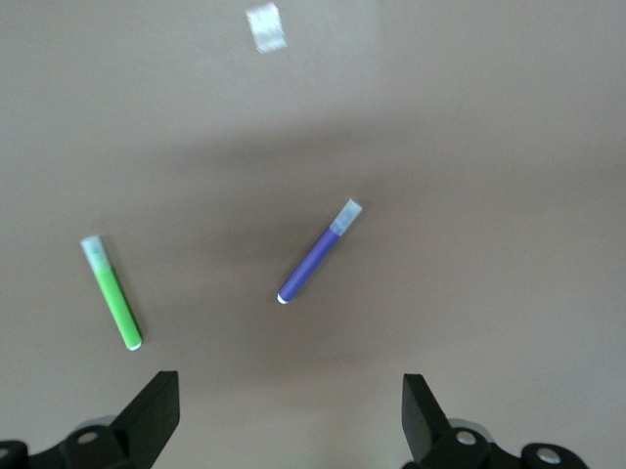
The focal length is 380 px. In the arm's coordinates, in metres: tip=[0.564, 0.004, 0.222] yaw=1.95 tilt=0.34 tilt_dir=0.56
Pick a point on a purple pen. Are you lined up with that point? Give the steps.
Purple pen: at (348, 214)
Spot straight below the gripper: (289, 207)
Offset right in the image ≈ 0.057 m
Offset up in the image ≈ -0.009 m
Image right, in the arm's axes = (cos(yaw), sin(yaw)) = (cos(1.95), sin(1.95)) = (-0.370, 0.929)
Image up, in the arm's axes = (-sin(yaw), cos(yaw)) = (-0.929, -0.370)
Move = offset right · image right + offset up · image up = 0.057 · (-0.370, 0.929) + (-0.009) · (-0.929, -0.370) = (-0.013, 0.056) m
Goal = tip + move = (0.564, 0.004) + (-0.013, 0.056) = (0.551, 0.060) m
Distance to move = √((-0.013)² + 0.056²) = 0.057 m
Lined up (within 0.02 m)? 0.057 ≥ 0.02, so no
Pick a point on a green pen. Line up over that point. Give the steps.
Green pen: at (92, 244)
Spot straight below the gripper: (289, 207)
Offset right in the image ≈ -0.194 m
Offset up in the image ≈ -0.028 m
Image right, in the arm's axes = (cos(yaw), sin(yaw)) = (cos(1.95), sin(1.95)) = (-0.370, 0.929)
Image up, in the arm's axes = (-sin(yaw), cos(yaw)) = (-0.929, -0.370)
Move = offset right · image right + offset up · image up = -0.194 · (-0.370, 0.929) + (-0.028) · (-0.929, -0.370) = (0.098, -0.170) m
Goal = tip + move = (0.564, 0.004) + (0.098, -0.170) = (0.662, -0.166) m
Distance to move = √(0.098² + (-0.170)²) = 0.196 m
Lined up before the move (within 0.02 m)? 0.196 ≥ 0.02, so no
